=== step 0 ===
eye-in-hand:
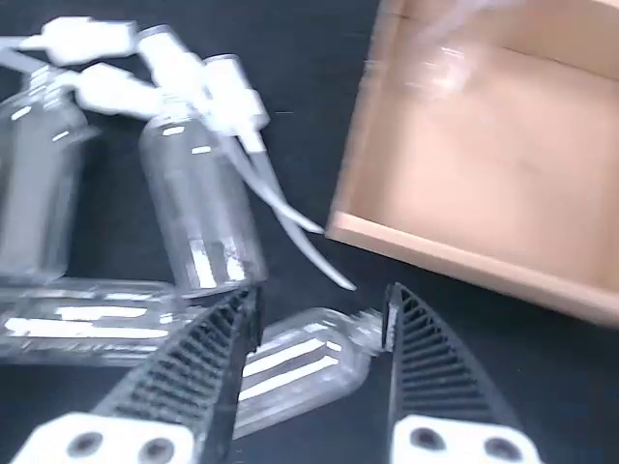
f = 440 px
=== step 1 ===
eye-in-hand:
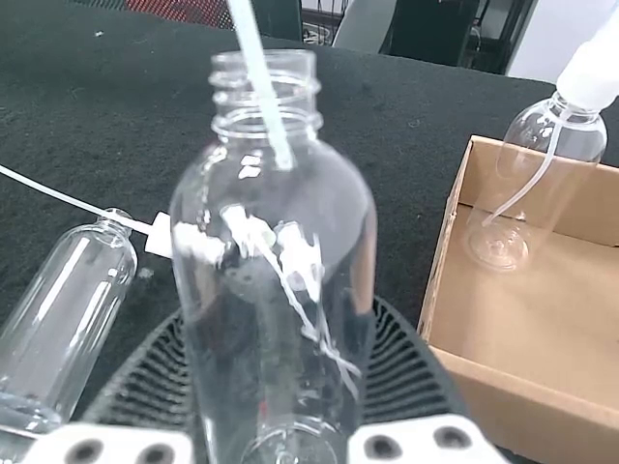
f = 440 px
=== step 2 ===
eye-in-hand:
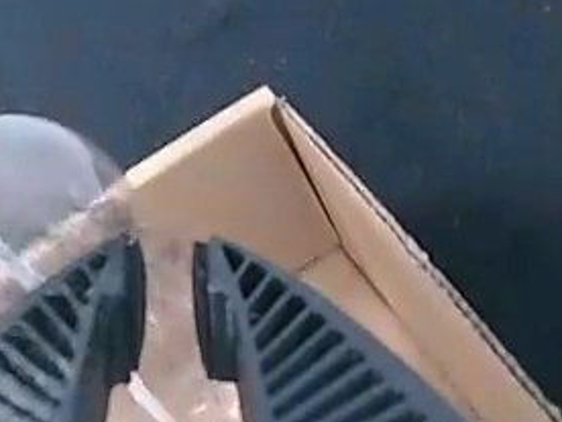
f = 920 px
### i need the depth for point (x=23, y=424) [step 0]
about 23.0 cm

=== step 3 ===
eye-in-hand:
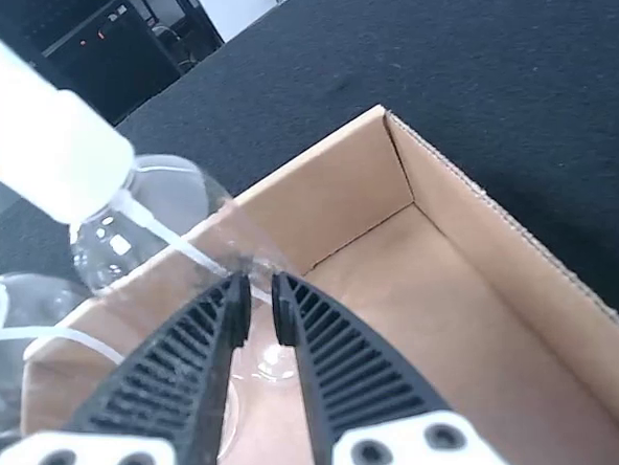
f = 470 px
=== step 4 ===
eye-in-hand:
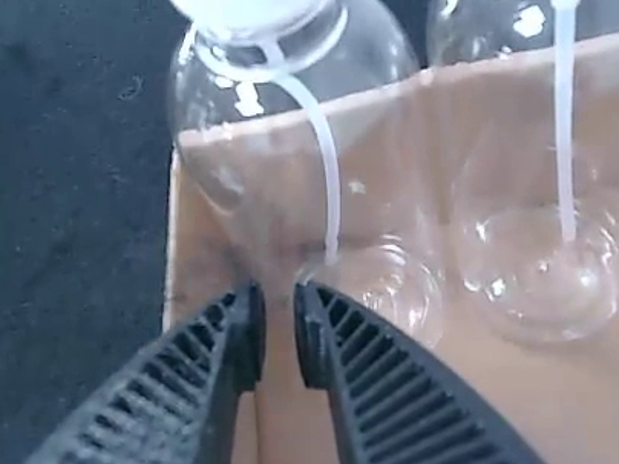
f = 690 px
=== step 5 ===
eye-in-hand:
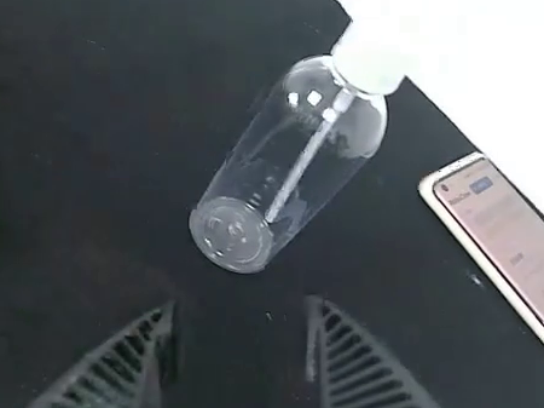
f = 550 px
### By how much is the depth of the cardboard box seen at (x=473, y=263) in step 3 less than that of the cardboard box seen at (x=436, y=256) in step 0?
2.5 cm

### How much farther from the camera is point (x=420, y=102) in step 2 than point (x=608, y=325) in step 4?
6.3 cm

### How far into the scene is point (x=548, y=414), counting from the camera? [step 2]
about 12.5 cm

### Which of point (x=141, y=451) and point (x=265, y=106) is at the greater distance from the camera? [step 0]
point (x=265, y=106)

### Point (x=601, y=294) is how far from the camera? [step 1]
about 31.8 cm

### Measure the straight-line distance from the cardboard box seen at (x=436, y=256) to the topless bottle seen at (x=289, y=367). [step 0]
about 9.9 cm

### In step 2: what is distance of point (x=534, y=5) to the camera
about 22.5 cm

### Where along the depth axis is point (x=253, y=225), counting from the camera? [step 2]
about 19.0 cm

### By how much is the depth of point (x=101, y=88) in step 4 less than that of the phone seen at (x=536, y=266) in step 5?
11.2 cm

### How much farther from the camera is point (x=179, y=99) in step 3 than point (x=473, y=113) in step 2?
8.4 cm

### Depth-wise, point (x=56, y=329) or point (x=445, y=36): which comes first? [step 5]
point (x=56, y=329)

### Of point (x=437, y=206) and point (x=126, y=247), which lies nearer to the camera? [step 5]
point (x=126, y=247)

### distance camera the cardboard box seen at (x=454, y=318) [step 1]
about 30.6 cm

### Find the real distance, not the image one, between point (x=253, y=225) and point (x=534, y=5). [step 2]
about 9.3 cm

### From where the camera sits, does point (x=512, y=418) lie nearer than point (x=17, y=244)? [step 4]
yes

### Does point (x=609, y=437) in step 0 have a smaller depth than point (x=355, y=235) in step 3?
no

